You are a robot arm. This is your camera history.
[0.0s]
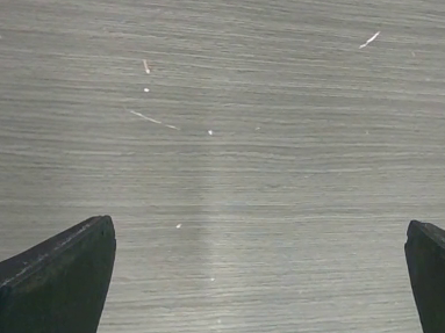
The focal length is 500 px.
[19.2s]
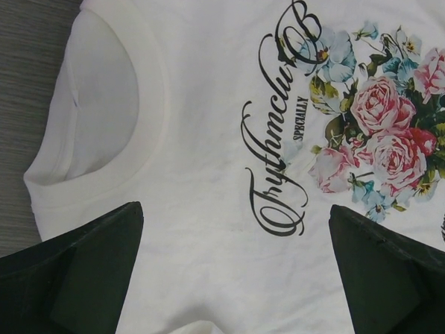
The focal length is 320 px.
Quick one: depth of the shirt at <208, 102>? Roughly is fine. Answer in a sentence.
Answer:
The shirt at <208, 102> appears at a camera distance of 293 millimeters.
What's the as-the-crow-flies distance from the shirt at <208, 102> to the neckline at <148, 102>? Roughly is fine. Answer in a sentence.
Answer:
A string stretched from the shirt at <208, 102> to the neckline at <148, 102> would measure 52 millimeters.
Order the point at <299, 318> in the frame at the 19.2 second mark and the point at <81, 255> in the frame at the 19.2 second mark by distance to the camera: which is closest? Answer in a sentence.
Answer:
Looking at the point at <299, 318> in the frame at the 19.2 second mark and the point at <81, 255> in the frame at the 19.2 second mark, what sits nearer the lens is the point at <81, 255> in the frame at the 19.2 second mark.
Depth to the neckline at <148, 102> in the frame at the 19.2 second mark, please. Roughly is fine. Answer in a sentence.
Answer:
From where the picture was taken, the neckline at <148, 102> in the frame at the 19.2 second mark is about 284 millimeters away.
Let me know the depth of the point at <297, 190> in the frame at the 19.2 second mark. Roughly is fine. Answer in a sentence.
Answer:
The depth of the point at <297, 190> in the frame at the 19.2 second mark is 321 millimeters.
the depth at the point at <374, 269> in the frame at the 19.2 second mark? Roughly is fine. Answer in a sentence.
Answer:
The point at <374, 269> in the frame at the 19.2 second mark has a depth from the camera of 97 millimeters.
